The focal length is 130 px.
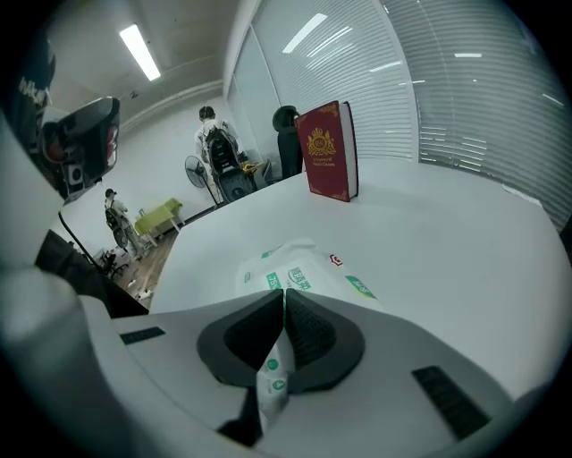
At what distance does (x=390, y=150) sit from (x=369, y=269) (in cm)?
70.4

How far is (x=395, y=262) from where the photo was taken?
0.149 metres

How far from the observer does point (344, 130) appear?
22.7cm

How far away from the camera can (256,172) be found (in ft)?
6.484

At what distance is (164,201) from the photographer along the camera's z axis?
8.938 feet

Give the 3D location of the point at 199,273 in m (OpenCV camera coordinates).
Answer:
(-0.177, 0.100, 0.245)

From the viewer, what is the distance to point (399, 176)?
36.5 cm

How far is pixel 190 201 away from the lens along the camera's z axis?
9.853ft

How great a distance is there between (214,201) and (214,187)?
1.279 ft

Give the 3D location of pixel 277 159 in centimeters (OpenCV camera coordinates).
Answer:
(-10.8, -87.5, 171.2)

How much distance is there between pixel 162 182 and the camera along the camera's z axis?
101.28 inches

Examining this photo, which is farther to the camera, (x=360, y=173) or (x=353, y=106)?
(x=353, y=106)

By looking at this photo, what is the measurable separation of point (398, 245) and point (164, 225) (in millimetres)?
4349

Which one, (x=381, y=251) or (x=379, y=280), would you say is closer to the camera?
(x=379, y=280)

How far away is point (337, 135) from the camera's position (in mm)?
238

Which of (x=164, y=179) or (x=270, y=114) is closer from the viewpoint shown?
(x=270, y=114)

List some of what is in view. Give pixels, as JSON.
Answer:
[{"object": "wet wipes pack", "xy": [307, 267]}]

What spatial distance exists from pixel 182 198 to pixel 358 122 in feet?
12.378
